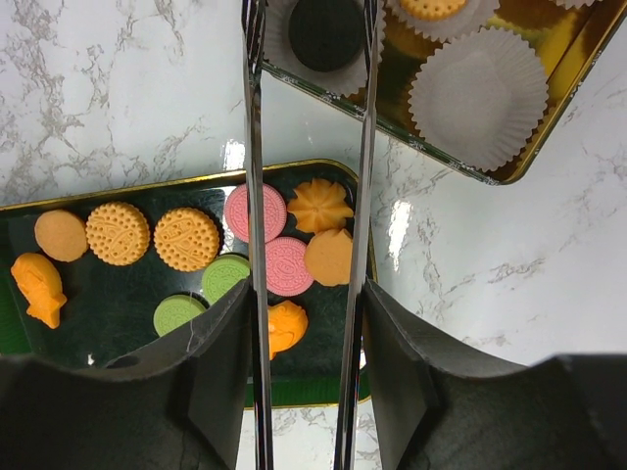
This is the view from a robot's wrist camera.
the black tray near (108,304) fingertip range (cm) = 23.4
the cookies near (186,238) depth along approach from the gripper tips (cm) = 9.8
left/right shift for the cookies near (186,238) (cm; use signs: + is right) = -8.8
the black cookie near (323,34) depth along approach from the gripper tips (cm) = 16.2
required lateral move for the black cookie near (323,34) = right
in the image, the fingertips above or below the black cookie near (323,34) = below
